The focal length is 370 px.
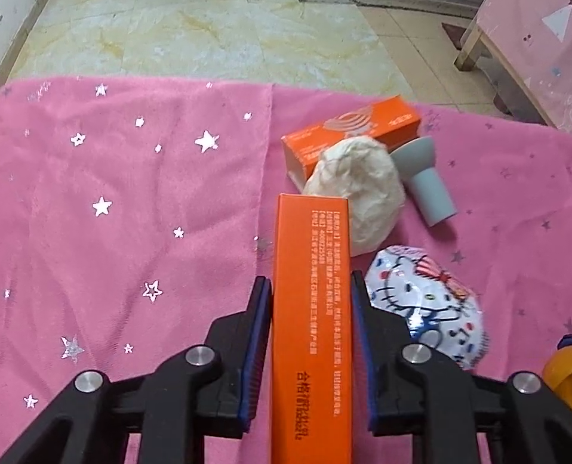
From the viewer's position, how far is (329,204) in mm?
124

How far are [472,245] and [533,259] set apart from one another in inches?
2.05

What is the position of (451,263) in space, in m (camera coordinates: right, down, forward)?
(0.095, 0.020, 0.197)

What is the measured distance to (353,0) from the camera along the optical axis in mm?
1674

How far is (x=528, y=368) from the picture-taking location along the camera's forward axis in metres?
0.170

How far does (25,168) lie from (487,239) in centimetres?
29.7

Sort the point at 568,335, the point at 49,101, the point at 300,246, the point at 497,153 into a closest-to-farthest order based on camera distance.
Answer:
the point at 300,246, the point at 568,335, the point at 49,101, the point at 497,153

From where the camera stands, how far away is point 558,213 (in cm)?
22.5

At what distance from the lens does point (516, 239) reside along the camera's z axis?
0.210 metres

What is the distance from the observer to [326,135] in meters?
0.199

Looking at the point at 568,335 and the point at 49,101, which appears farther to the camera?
the point at 49,101

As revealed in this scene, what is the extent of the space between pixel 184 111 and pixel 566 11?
4.827ft

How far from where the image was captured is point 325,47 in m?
1.469

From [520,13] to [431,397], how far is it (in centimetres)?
162.8

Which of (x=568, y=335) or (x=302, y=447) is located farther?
(x=568, y=335)

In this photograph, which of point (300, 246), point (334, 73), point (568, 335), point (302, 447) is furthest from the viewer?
point (334, 73)

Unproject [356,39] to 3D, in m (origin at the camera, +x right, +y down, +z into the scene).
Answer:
(0.324, -0.903, 1.531)

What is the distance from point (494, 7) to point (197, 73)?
4.273 feet

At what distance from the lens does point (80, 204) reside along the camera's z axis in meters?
0.184

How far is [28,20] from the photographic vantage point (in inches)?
51.78

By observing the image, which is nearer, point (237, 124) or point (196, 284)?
point (196, 284)

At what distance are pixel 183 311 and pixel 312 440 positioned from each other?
0.095 metres

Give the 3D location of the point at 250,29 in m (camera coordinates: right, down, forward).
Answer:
(-0.172, -0.909, 1.474)
